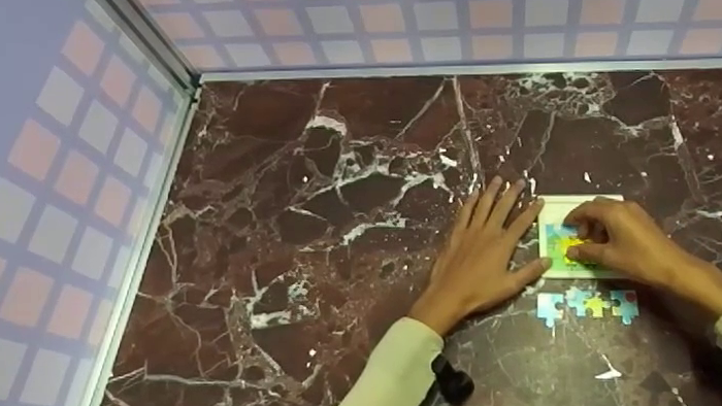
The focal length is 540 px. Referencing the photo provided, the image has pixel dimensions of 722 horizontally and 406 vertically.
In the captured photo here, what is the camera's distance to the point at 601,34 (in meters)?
0.736

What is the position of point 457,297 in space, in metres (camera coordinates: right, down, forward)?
(0.110, 0.108, 0.612)

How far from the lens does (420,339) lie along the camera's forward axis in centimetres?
57.1

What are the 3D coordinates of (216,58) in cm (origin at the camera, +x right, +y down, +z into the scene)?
(-22.9, -23.6, 92.3)

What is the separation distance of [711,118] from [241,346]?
68.5 cm

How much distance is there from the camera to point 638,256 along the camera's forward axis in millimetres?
538

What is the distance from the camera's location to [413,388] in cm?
56.2

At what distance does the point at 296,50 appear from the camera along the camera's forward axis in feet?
2.852

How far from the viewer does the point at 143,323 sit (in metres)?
0.747

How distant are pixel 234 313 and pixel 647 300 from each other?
50.7cm

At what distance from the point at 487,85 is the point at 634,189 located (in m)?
0.263

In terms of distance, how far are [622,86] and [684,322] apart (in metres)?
0.342

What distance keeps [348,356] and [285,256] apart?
161mm

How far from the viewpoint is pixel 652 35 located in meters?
0.718

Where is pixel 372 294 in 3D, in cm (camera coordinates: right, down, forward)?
(1.8, 11.3, 68.8)

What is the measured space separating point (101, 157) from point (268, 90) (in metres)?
0.244

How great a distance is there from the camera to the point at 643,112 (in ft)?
2.297

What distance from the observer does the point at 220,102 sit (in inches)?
34.90
